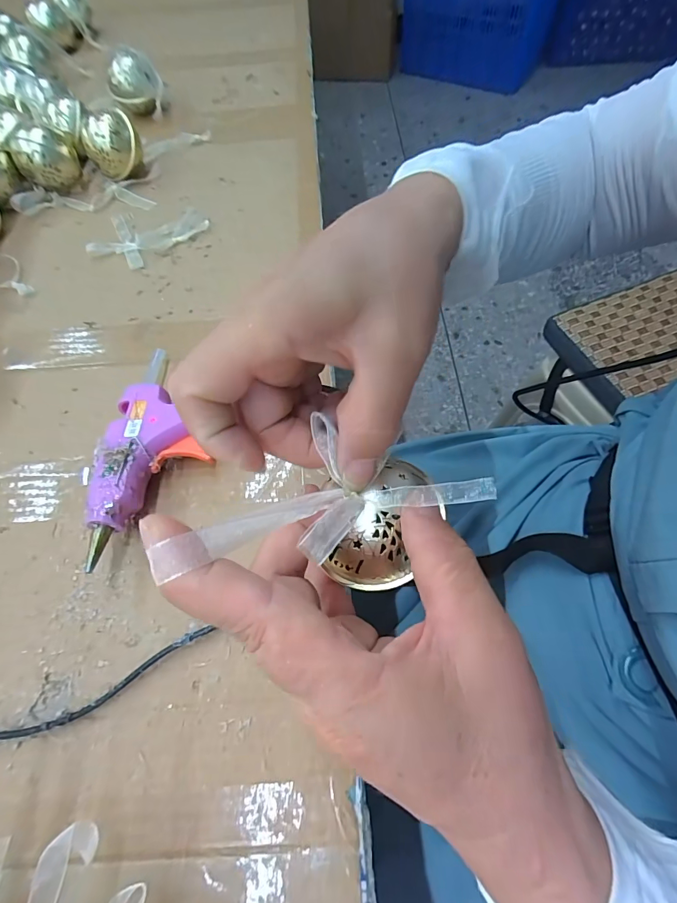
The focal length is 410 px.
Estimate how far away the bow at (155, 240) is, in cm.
38.4
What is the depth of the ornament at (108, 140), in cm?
41.1
